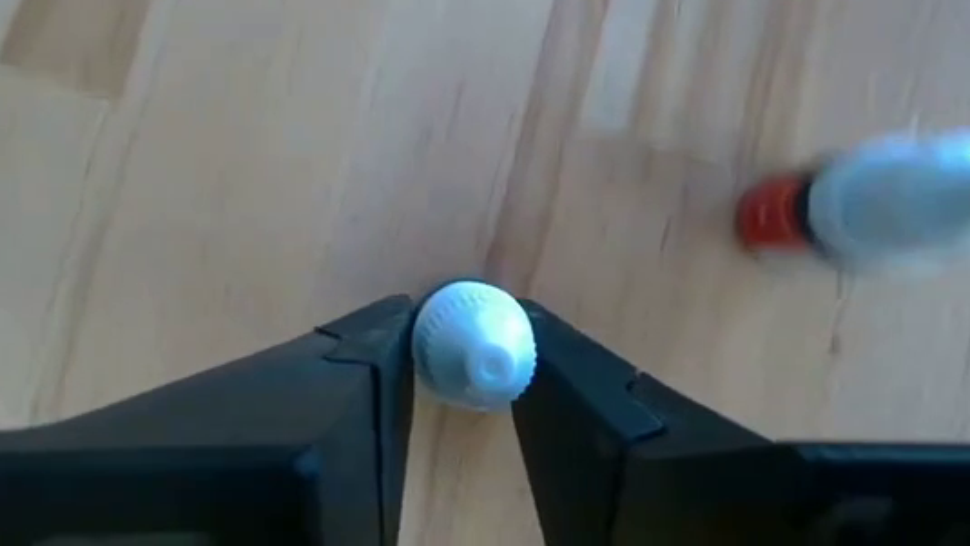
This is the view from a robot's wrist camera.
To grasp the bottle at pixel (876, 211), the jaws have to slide right.
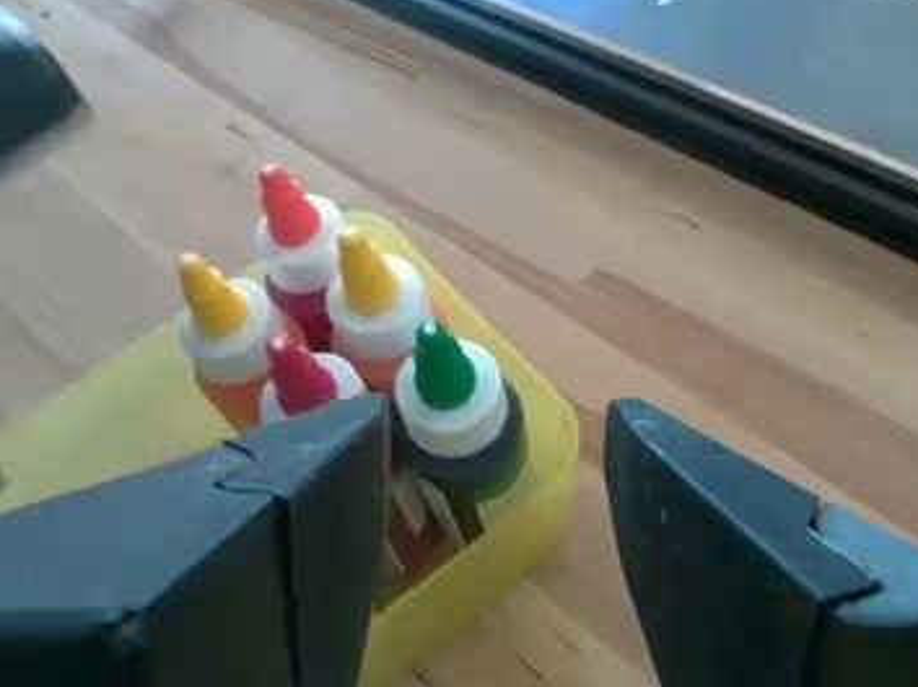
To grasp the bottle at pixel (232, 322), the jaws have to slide left.
